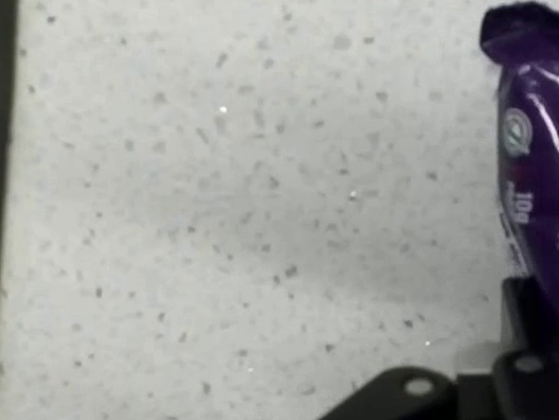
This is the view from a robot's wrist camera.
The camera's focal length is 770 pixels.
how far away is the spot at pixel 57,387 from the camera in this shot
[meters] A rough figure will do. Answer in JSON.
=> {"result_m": 0.22}
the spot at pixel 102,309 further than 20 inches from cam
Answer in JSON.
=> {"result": false}
